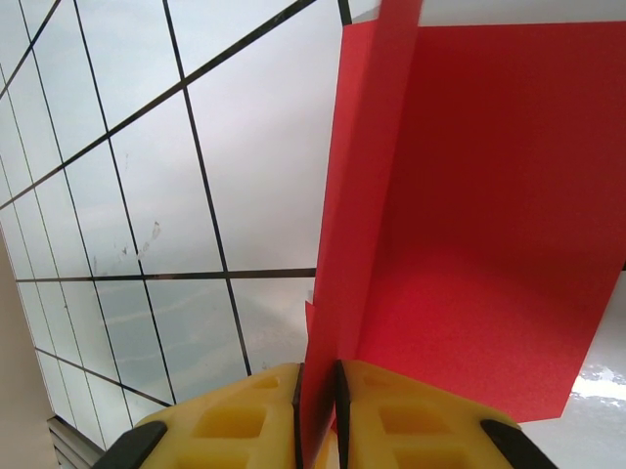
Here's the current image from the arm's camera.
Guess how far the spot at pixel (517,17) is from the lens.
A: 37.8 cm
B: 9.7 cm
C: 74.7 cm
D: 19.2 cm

B: 9.7 cm

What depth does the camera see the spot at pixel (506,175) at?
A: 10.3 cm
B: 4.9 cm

A: 10.3 cm

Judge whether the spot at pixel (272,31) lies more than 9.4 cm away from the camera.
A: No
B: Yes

B: Yes

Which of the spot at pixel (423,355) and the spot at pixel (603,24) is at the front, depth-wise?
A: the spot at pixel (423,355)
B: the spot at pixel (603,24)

B: the spot at pixel (603,24)

